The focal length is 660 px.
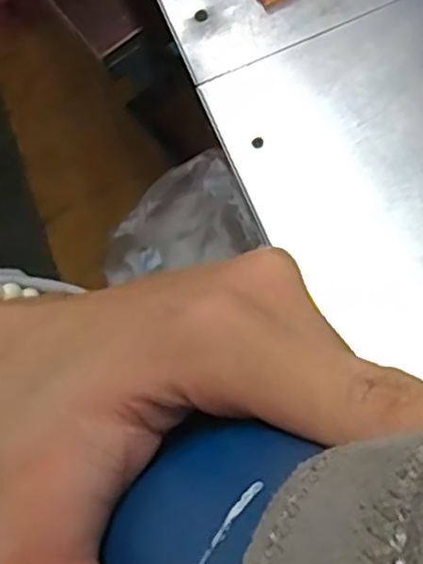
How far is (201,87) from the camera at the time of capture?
18.56 inches

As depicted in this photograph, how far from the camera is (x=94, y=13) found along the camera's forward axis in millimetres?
779

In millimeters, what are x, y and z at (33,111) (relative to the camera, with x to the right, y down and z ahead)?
(-381, -382, 1490)

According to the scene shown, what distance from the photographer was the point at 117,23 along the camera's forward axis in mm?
772

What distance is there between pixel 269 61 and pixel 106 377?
36.5 centimetres

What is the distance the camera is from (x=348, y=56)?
451 mm

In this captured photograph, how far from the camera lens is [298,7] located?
1.539 ft

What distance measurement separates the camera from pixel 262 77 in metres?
0.465

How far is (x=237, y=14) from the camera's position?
481 mm

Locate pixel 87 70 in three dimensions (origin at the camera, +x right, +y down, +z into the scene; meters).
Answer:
(-0.263, -0.466, 1.442)

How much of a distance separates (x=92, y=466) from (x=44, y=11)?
1.520m

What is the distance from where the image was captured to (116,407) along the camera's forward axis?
15.0 cm

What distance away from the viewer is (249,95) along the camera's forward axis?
0.468 metres

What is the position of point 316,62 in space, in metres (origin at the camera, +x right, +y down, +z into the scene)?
(0.076, -0.160, 0.456)

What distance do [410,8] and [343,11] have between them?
1.98 inches

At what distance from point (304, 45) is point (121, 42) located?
0.366 m
